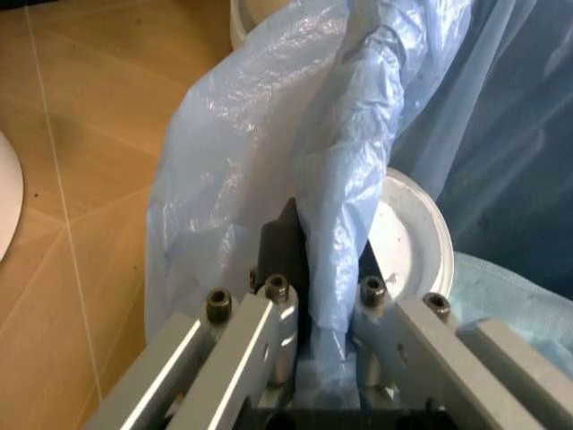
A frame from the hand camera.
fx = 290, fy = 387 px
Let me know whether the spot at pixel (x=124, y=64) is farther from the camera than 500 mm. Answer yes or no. yes
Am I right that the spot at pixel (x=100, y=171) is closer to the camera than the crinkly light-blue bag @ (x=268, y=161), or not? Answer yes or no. no
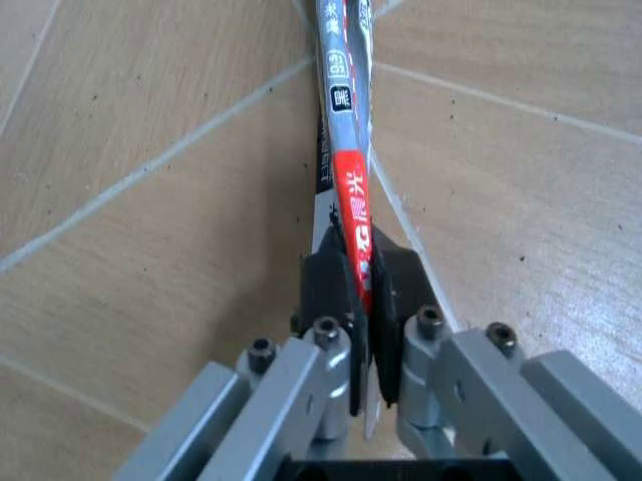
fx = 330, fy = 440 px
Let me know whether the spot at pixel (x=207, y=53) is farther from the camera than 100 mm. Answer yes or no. yes
